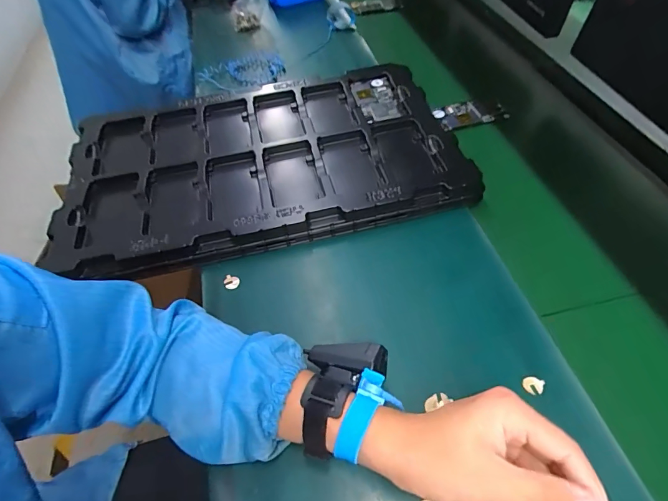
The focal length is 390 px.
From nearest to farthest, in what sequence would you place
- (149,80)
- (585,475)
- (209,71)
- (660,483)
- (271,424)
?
(585,475) → (271,424) → (660,483) → (209,71) → (149,80)

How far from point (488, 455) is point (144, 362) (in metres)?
0.27

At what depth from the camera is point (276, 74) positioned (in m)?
0.67

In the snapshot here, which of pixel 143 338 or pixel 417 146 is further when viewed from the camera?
pixel 417 146

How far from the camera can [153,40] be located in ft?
2.66

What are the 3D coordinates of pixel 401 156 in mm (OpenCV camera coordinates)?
(97, -135, 566)

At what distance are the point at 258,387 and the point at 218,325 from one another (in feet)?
0.26

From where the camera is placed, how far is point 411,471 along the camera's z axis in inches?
10.51

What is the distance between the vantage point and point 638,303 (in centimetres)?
51.6

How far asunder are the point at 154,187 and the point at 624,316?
647 millimetres

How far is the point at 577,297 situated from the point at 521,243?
10.3cm

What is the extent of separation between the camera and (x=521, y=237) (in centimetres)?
57.3

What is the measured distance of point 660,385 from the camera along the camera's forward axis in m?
0.51

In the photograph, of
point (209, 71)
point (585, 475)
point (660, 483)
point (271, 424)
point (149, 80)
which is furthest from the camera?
point (149, 80)

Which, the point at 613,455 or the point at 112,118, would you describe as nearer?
the point at 613,455

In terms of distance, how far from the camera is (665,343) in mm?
504

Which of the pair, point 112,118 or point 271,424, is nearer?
point 271,424

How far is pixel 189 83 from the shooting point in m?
0.92

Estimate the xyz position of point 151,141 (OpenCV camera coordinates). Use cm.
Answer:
(-26.2, -15.6, 56.4)

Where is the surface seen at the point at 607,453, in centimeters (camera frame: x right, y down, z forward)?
(24.2, 17.9, 34.8)

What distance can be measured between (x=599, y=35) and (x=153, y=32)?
2.588ft

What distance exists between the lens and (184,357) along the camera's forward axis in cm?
34.4

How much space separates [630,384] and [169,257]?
61.4cm
